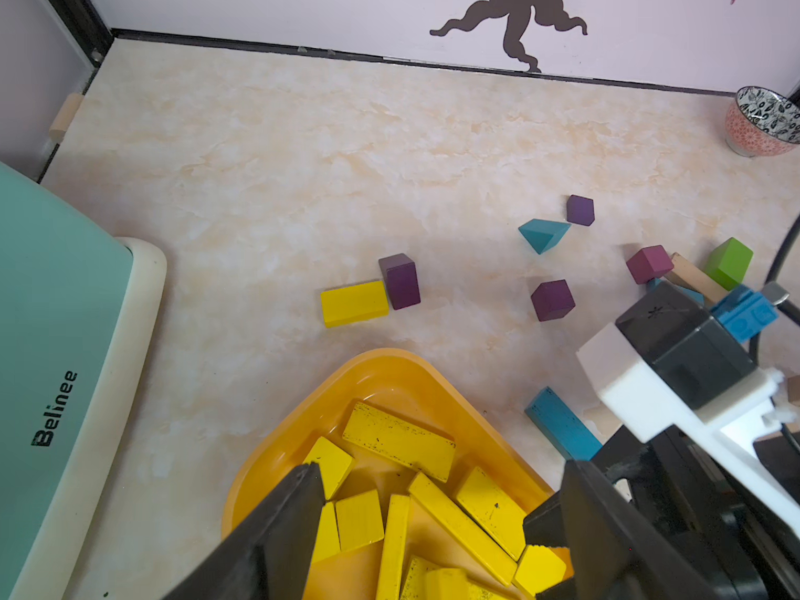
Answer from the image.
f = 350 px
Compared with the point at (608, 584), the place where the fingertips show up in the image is higher.
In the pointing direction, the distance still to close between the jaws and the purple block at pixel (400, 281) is 24.7 cm.
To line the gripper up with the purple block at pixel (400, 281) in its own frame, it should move 3.7 cm to the left and 6.5 cm down.
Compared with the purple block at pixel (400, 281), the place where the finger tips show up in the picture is lower.
